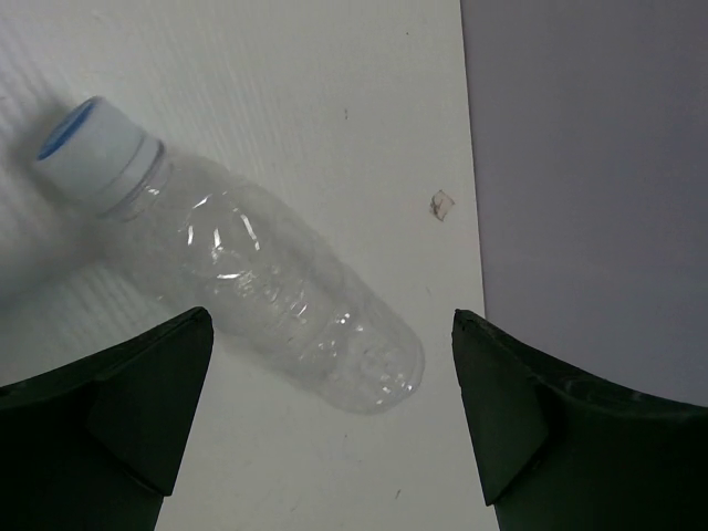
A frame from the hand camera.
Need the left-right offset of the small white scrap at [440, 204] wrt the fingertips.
0.078 meters right.

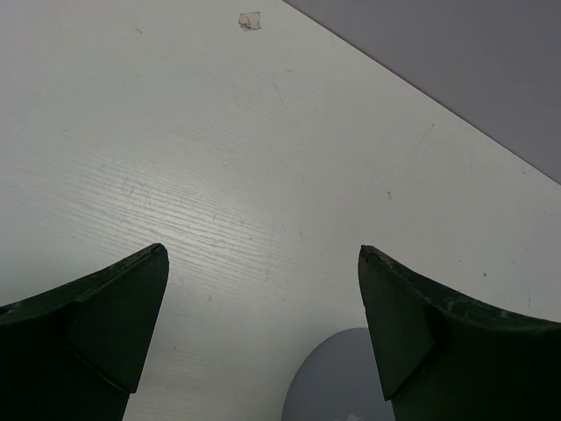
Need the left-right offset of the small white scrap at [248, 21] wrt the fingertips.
0.026 meters left.

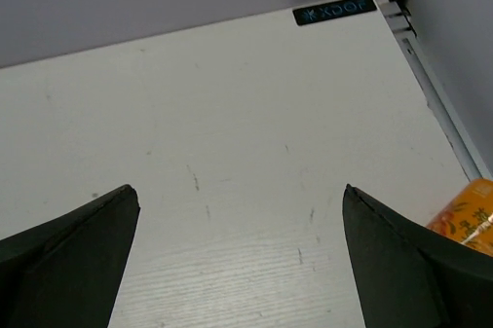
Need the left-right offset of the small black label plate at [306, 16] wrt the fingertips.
0.072 meters right.

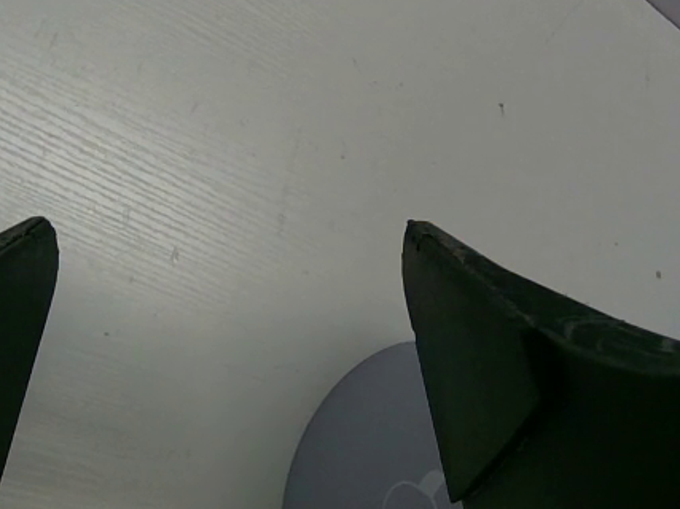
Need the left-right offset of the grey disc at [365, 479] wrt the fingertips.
0.059 meters right.

